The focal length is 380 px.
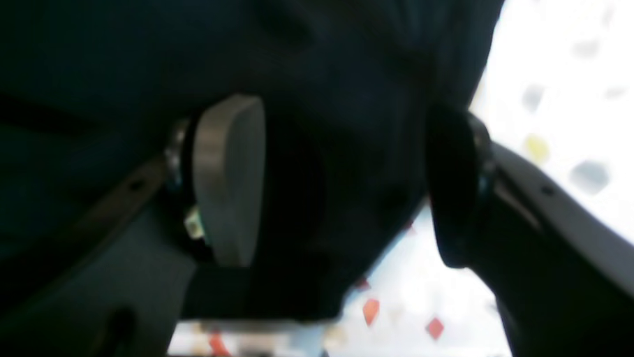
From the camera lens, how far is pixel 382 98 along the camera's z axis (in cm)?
13.8

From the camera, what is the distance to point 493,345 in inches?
6.15

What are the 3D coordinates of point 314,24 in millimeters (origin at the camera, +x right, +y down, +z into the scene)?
(-1, -55, 134)

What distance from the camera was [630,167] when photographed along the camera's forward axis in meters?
0.140

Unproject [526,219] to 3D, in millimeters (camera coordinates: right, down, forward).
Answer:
(39, 8, 68)

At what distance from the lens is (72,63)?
15.3 cm

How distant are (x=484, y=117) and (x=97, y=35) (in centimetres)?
15.5

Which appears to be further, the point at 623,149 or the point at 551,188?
the point at 623,149

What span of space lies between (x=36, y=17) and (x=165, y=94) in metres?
0.056

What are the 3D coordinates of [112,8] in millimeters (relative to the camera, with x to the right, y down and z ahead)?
(-78, -65, 147)

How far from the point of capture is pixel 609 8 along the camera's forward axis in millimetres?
133

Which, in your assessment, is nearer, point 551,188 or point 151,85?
point 551,188

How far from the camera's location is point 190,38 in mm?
146

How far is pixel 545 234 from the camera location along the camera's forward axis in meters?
0.064

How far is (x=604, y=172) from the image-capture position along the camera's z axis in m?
0.142

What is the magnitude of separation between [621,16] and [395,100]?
91 mm

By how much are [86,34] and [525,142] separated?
17.7 cm

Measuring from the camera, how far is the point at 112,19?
0.485 feet

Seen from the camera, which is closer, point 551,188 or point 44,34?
point 551,188

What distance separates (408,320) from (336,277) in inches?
1.44

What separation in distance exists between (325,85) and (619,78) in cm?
11.2
